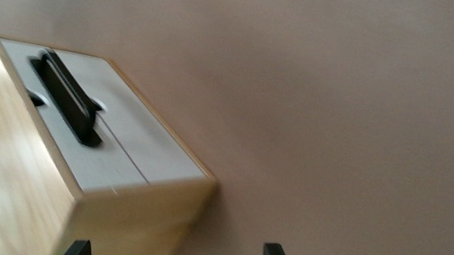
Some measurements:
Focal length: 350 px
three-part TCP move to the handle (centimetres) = left: 13.1; up: 5.5; forward: 24.6
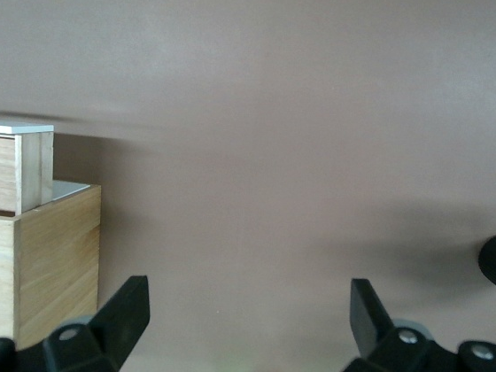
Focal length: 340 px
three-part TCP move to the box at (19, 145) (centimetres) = left: 31.9; up: 4.7; forward: 29.0
